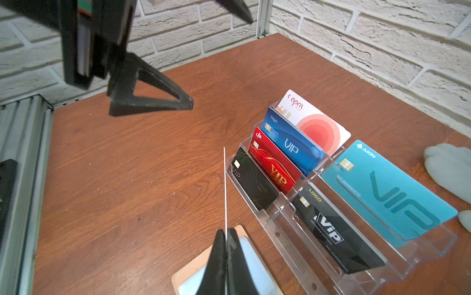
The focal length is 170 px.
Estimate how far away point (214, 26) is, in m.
0.562
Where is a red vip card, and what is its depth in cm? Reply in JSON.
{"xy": [278, 167], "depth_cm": 22.6}
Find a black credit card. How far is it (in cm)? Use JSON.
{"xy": [355, 255], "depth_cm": 16.4}
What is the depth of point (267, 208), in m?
0.228
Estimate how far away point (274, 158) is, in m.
0.229
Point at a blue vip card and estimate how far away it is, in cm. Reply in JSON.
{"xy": [298, 146], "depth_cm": 21.0}
